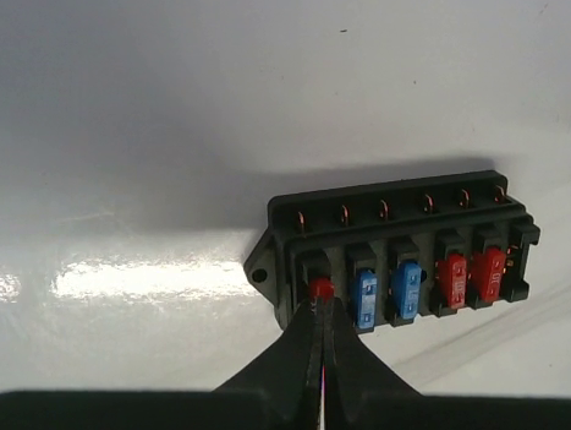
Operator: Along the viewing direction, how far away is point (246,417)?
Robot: About 34 millimeters
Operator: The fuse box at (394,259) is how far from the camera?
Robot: About 154 millimeters
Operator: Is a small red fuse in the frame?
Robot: Yes
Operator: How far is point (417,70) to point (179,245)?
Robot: About 101 millimeters
